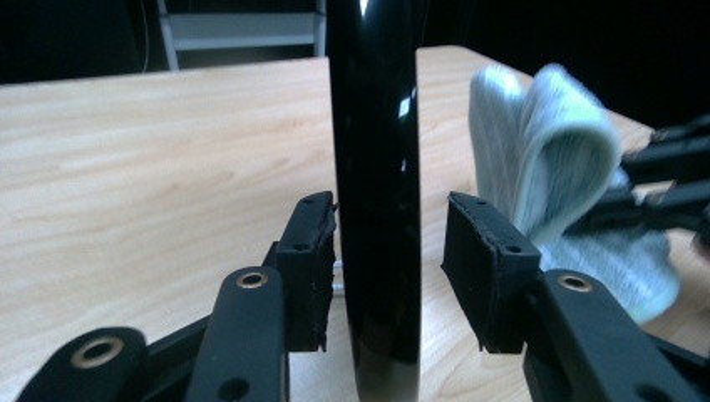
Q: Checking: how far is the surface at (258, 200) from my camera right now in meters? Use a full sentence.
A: The distance from the camera to the surface at (258, 200) comes out to 0.277 metres.
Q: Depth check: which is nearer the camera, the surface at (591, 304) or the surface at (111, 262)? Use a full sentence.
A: Of the two, the surface at (591, 304) and the surface at (111, 262), the one nearest the camera is the surface at (591, 304).
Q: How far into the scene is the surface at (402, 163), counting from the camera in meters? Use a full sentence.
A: Seen from the camera, the surface at (402, 163) lies at a depth of 0.072 metres.
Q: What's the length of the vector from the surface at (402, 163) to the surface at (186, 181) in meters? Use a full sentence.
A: A string stretched from the surface at (402, 163) to the surface at (186, 181) would measure 0.256 metres.
